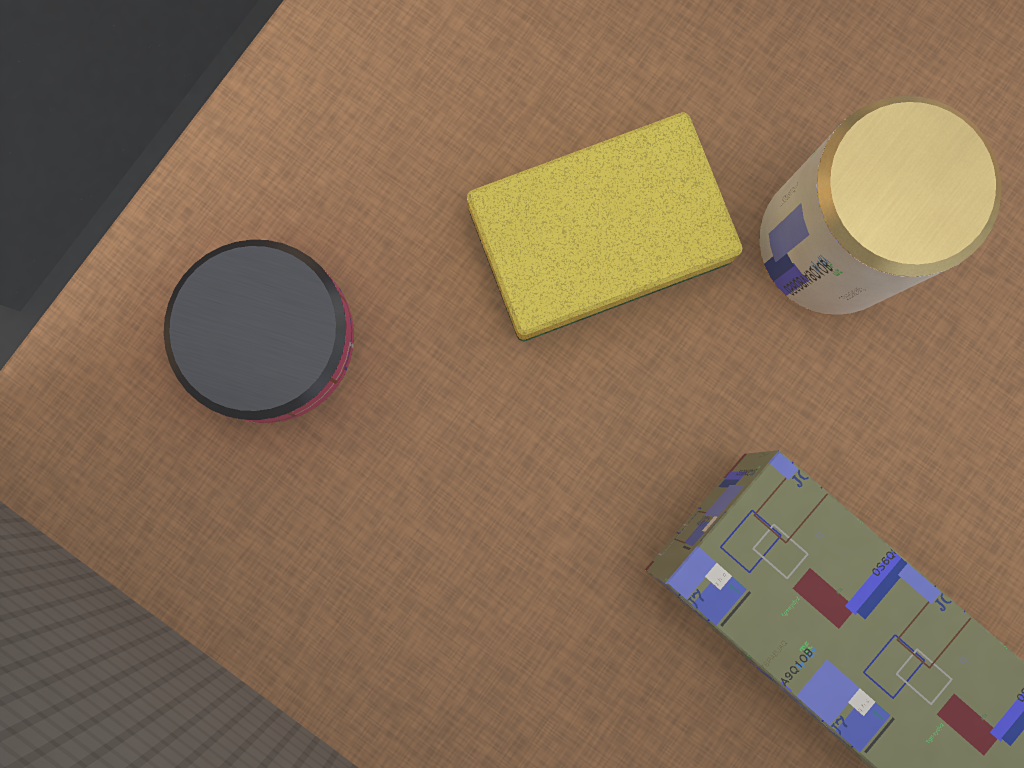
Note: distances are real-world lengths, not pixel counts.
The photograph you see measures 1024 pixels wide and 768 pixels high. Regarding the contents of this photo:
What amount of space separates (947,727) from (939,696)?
1.3 cm

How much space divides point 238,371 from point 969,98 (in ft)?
1.266

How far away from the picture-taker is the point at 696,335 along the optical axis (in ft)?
1.763

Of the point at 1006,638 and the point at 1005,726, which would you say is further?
the point at 1006,638

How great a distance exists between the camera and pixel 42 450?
1.745ft

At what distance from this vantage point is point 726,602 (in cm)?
45.6

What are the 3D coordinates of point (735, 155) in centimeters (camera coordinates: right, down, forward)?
(11.2, -11.5, 54.5)

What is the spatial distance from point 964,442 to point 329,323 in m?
0.313

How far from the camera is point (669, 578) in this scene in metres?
0.458

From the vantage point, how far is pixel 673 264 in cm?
51.3

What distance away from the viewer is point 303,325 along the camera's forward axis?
0.502 m

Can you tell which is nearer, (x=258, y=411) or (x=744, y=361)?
(x=258, y=411)

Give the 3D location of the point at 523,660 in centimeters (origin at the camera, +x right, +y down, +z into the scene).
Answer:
(0.6, 13.3, 52.3)

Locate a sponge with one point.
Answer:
[603, 226]

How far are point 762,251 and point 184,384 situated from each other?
0.931ft

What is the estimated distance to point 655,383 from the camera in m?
0.535

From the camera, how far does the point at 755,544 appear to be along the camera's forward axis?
1.503ft
